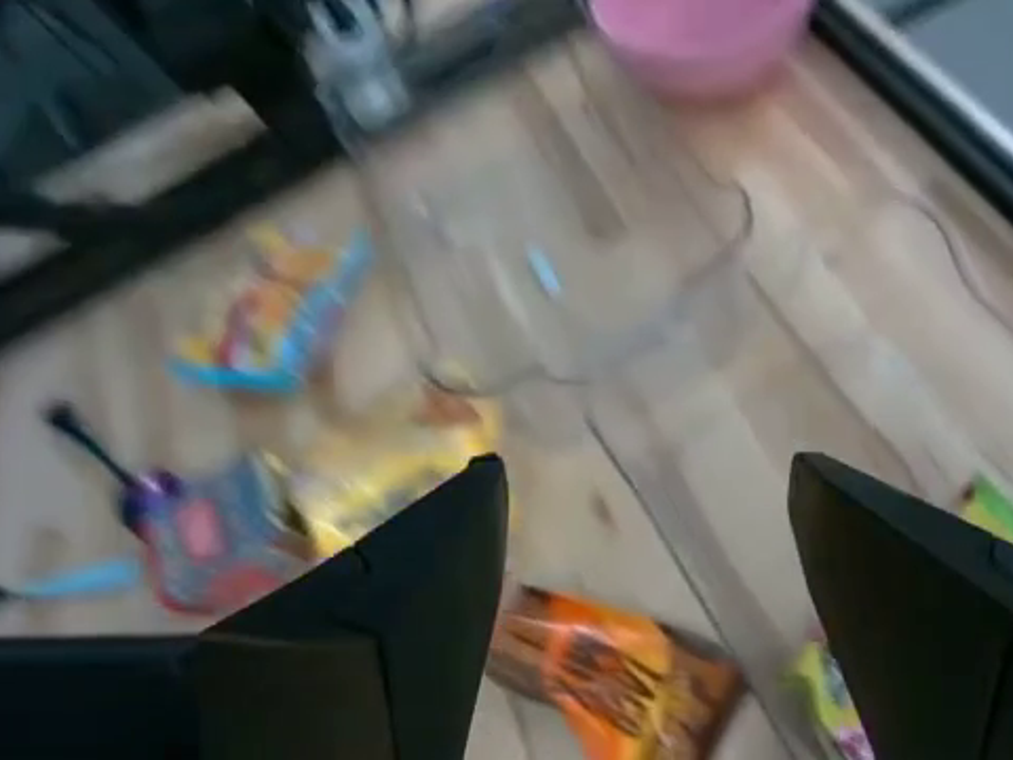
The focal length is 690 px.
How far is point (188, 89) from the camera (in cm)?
46.6
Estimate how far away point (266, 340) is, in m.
0.44
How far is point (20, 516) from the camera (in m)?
0.49
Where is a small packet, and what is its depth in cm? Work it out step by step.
Pixel: (376, 463)
Edges: (298, 514), (470, 401)
Apparent span = √((470 − 298)² + (514 − 401)²) = 206 px
Actual span ≈ 11.1 cm
Depth = focal length × actual span / apparent span = 690 × 11.1 / 206 = 37.2 cm
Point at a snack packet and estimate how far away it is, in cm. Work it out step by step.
Pixel: (254, 347)
Edges: (234, 279), (328, 340)
Apparent span = √((328 − 234)² + (340 − 279)²) = 112 px
Actual span ≈ 7.9 cm
Depth = focal length × actual span / apparent span = 690 × 7.9 / 112 = 48.7 cm
